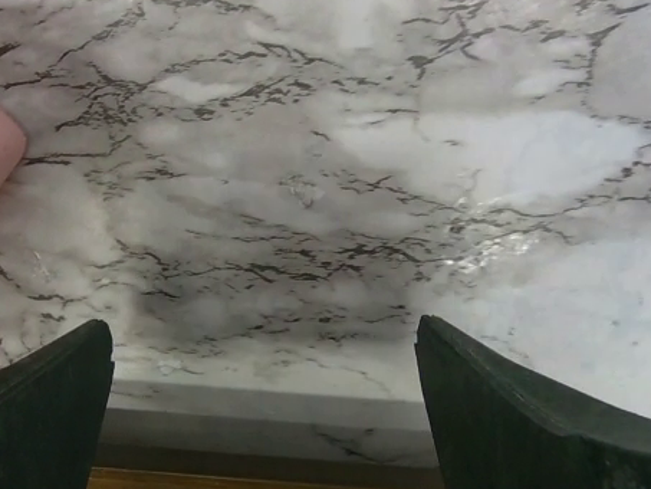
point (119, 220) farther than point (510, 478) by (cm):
6.2
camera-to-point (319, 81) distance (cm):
14.0
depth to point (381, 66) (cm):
13.9
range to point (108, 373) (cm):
14.0
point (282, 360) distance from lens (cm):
16.9
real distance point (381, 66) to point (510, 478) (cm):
9.5
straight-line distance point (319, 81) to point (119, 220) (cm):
6.5
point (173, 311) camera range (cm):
16.2
